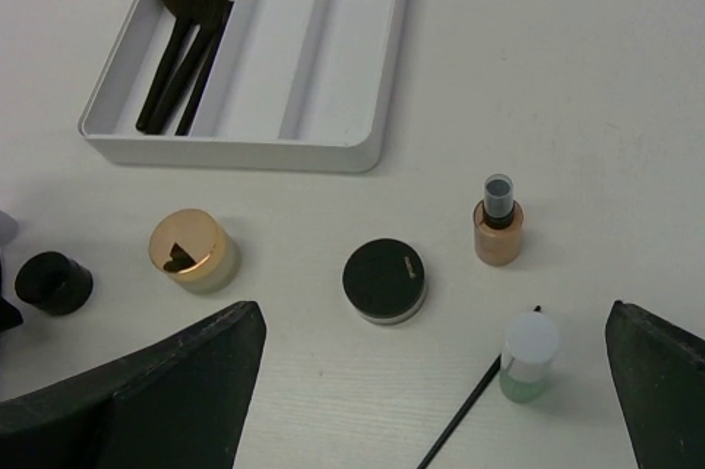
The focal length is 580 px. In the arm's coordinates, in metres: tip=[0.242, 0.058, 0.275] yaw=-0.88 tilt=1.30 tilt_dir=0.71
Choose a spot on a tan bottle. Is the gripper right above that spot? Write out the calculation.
Tan bottle: pixel (499, 214)
Spot straight below the gripper: (469, 436)
Gap right in the picture ~ 0.027 m
Gap up in the picture ~ 0.136 m
Picture right, in the arm's axes = (cos(yaw), sin(yaw)) = (cos(-0.88), sin(-0.88)) = (0.637, -0.771)
Picture up, in the arm's axes = (-sin(yaw), cos(yaw)) = (0.771, 0.637)
Move = gap right * picture right + gap up * picture up = 0.027 * (0.637, -0.771) + 0.136 * (0.771, 0.637) = (0.122, 0.066) m
Target = tip + move = (0.242, 0.058) + (0.122, 0.066) = (0.364, 0.124) m
Distance to move = sqrt(0.122**2 + 0.066**2) = 0.139 m
Lined up (within 0.02 m)? 0.139 >= 0.02, so no
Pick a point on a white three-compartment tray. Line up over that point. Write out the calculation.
White three-compartment tray: pixel (297, 89)
Spot straight below the gripper: (469, 436)
Gap right in the picture ~ -0.151 m
Gap up in the picture ~ 0.307 m
Picture right, in the arm's axes = (cos(yaw), sin(yaw)) = (cos(-0.88), sin(-0.88)) = (0.637, -0.771)
Picture up, in the arm's axes = (-sin(yaw), cos(yaw)) = (0.771, 0.637)
Move = gap right * picture right + gap up * picture up = -0.151 * (0.637, -0.771) + 0.307 * (0.771, 0.637) = (0.141, 0.312) m
Target = tip + move = (0.242, 0.058) + (0.141, 0.312) = (0.383, 0.370) m
Distance to move = sqrt(0.141**2 + 0.312**2) = 0.342 m
Already lined up (within 0.02 m)? 0.342 >= 0.02, so no
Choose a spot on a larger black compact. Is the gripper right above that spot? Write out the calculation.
Larger black compact: pixel (385, 275)
Spot straight below the gripper: (469, 436)
Gap right in the picture ~ -0.060 m
Gap up in the picture ~ 0.114 m
Picture right, in the arm's axes = (cos(yaw), sin(yaw)) = (cos(-0.88), sin(-0.88)) = (0.637, -0.771)
Picture up, in the arm's axes = (-sin(yaw), cos(yaw)) = (0.771, 0.637)
Move = gap right * picture right + gap up * picture up = -0.060 * (0.637, -0.771) + 0.114 * (0.771, 0.637) = (0.050, 0.119) m
Target = tip + move = (0.242, 0.058) + (0.050, 0.119) = (0.292, 0.177) m
Distance to move = sqrt(0.050**2 + 0.119**2) = 0.129 m
Lined up (within 0.02 m)? 0.129 >= 0.02, so no
